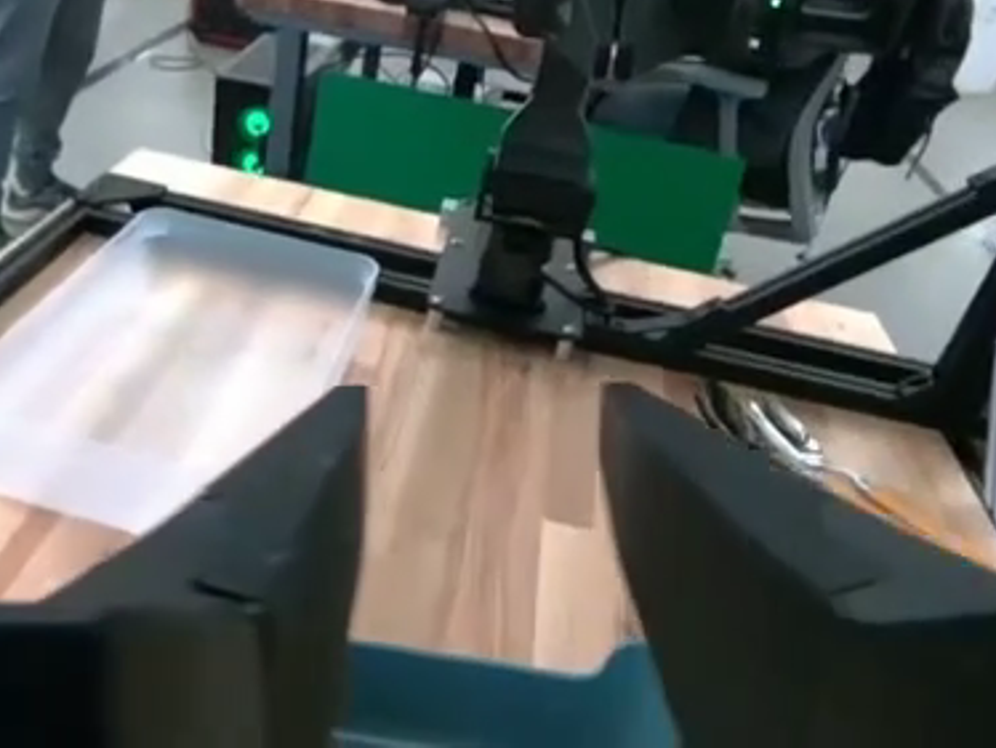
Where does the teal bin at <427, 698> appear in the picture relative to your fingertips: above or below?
The teal bin at <427, 698> appears below the fingertips in the picture.
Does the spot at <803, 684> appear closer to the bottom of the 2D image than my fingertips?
Yes.
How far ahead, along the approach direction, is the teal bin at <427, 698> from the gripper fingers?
Estimated 20.2 cm.
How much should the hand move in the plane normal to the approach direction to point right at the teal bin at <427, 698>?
Move 0.4 cm left and 25.6 cm down.
